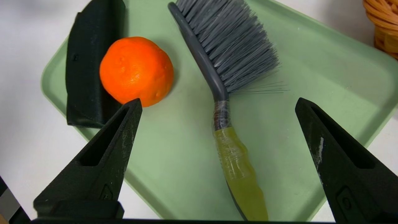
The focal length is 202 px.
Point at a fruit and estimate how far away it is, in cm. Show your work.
Location: (136, 70)
Edge pixels: (108, 48), (164, 97)
Apparent size = √((164 - 108)² + (97 - 48)²) = 74 px
Physical size ≈ 7.3 cm
Depth = focal length × physical size / apparent size = 202 × 7.3 / 74 = 19.9 cm
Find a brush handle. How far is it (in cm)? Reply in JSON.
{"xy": [236, 155], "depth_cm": 19.1}
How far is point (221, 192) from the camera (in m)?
0.216
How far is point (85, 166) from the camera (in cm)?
7.1
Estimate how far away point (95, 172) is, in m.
0.069
